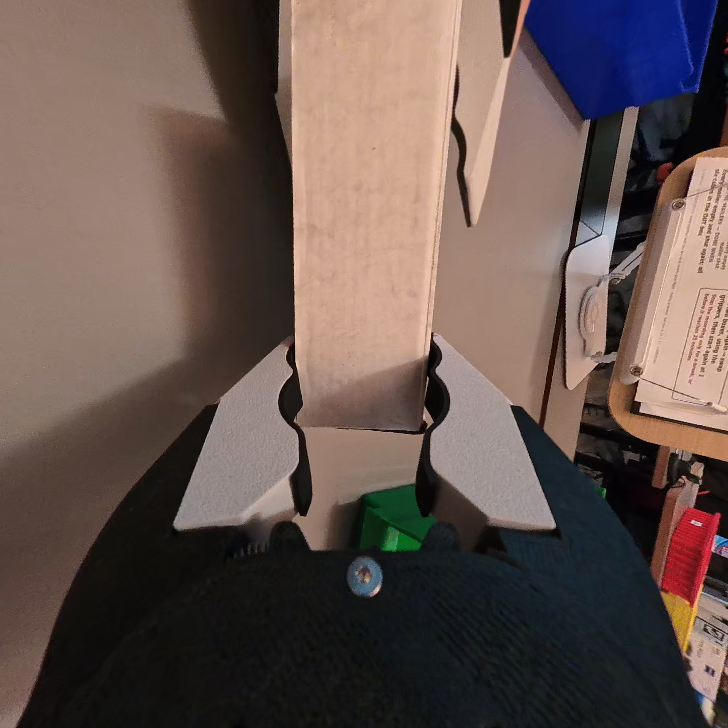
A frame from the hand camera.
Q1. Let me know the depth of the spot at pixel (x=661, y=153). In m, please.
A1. Maybe 2.075 meters.

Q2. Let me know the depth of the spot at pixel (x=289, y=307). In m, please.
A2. Maybe 0.201 meters.

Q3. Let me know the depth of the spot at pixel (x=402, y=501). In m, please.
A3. Maybe 0.258 meters.

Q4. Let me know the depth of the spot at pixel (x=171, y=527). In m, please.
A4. Maybe 0.060 meters.

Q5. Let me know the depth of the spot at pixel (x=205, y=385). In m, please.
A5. Maybe 0.178 meters.

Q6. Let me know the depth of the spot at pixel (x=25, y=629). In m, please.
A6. Maybe 0.146 meters.

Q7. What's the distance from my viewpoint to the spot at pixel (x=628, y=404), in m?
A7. The depth is 0.364 meters.

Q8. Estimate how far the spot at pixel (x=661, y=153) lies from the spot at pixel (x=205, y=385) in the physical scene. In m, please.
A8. It's about 3.185 meters.

